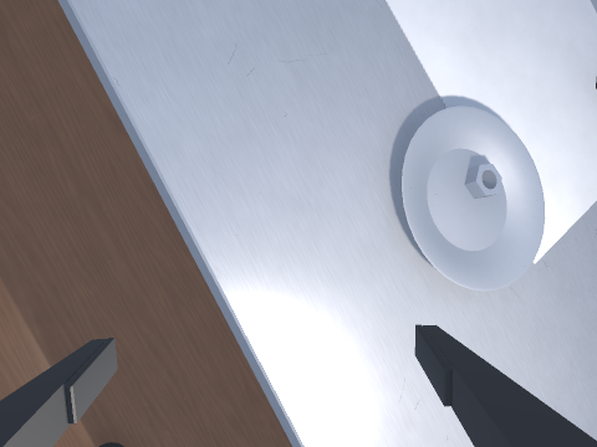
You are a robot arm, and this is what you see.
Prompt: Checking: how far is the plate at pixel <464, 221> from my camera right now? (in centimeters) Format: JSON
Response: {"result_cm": 53.1}

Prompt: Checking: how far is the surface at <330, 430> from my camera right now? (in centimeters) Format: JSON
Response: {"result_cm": 44.1}

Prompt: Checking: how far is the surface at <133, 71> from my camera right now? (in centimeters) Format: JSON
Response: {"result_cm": 41.5}

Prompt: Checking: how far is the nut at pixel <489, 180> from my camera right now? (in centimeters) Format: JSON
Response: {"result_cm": 54.4}

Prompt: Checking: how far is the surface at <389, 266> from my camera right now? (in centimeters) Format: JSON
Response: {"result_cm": 49.1}

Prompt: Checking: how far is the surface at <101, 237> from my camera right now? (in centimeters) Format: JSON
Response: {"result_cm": 125.0}

